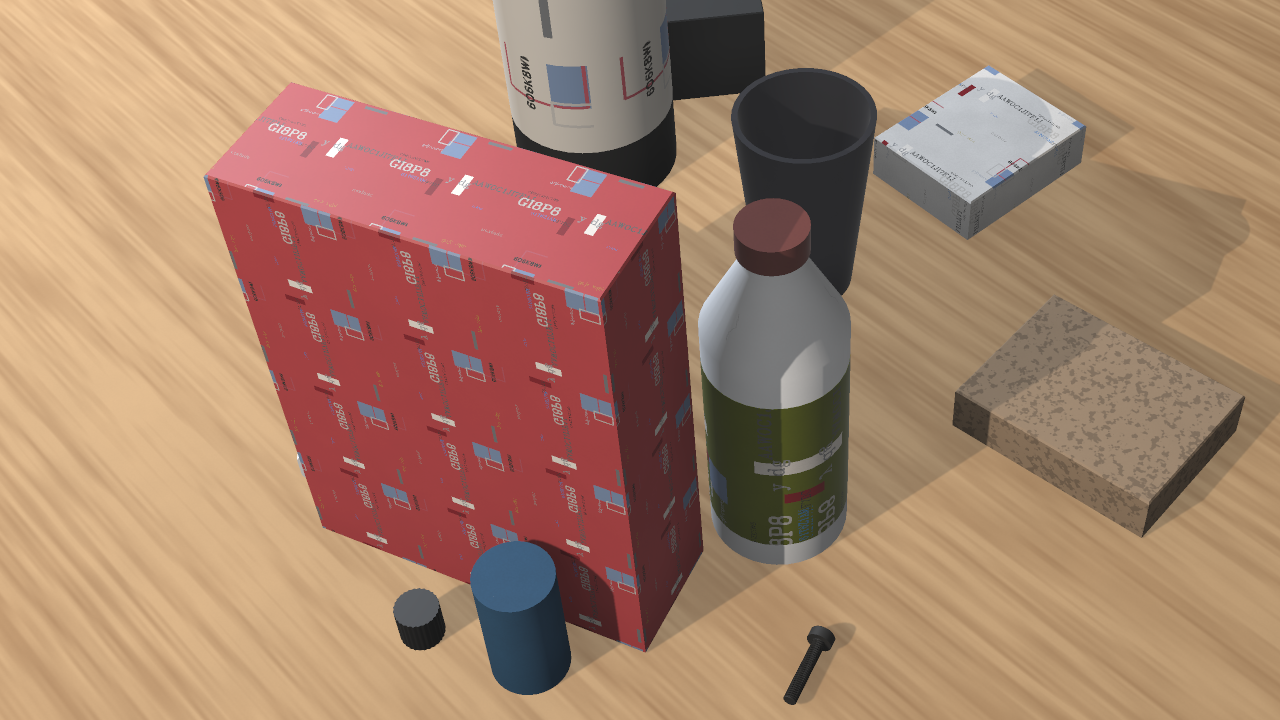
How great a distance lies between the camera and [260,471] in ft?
2.847

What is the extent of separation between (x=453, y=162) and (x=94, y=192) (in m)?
0.416

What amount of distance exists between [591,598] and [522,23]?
0.297m

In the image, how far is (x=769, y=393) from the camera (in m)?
0.722

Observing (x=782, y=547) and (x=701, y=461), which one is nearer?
(x=782, y=547)

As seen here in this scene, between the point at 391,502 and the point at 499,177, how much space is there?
0.192 meters

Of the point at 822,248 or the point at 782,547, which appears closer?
the point at 782,547

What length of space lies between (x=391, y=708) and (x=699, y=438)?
0.196 m

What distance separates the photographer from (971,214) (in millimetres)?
924

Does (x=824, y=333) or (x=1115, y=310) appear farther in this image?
(x=1115, y=310)

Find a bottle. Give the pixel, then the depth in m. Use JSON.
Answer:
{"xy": [776, 391], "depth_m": 0.721}

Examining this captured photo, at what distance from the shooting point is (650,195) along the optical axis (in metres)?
0.651

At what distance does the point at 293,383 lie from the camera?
0.757m

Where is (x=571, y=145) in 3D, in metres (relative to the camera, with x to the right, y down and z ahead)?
(-0.036, -0.112, 0.941)

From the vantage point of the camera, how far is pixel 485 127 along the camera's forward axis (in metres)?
1.025

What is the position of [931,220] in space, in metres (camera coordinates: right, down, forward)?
(0.154, -0.073, 0.949)

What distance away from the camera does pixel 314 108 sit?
0.697m

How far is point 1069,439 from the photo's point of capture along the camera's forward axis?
81.2cm
